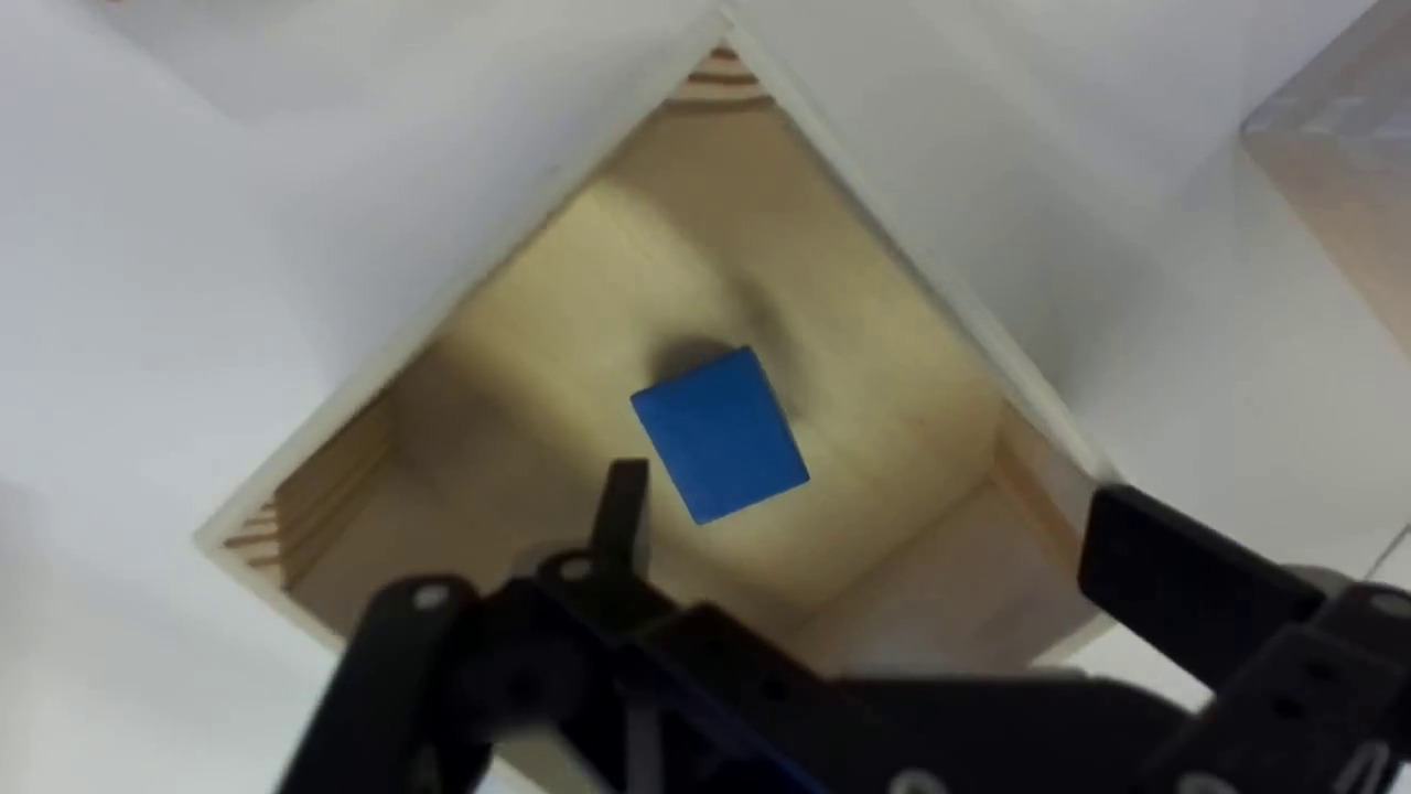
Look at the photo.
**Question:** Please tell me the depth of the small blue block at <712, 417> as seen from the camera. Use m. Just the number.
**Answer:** 0.182

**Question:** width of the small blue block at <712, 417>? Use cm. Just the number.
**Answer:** 2.9

